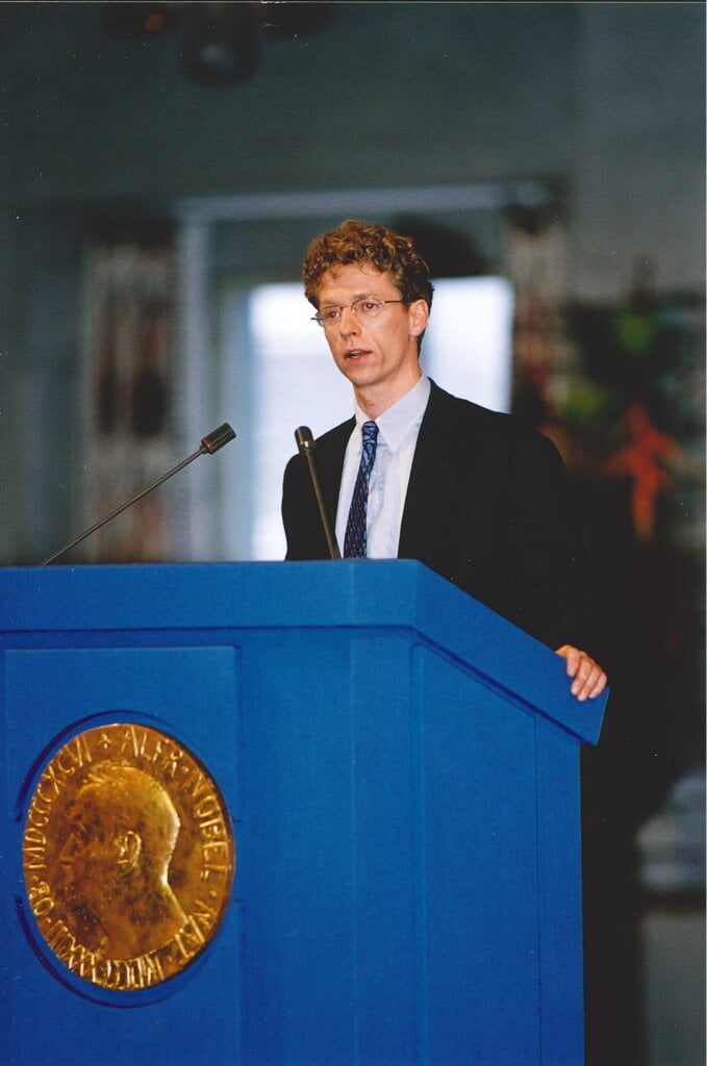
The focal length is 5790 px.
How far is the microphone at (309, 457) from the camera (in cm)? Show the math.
Edges: (301, 426), (334, 559)
Physical span parallel to the image plane ~ 16.5 cm
Span in pixels = sqrt((334 - 301)**2 + (559 - 426)**2) = 137 px
Depth = focal length * physical span / span in pixels = 5790 * 16.5 / 137 = 697.3 cm
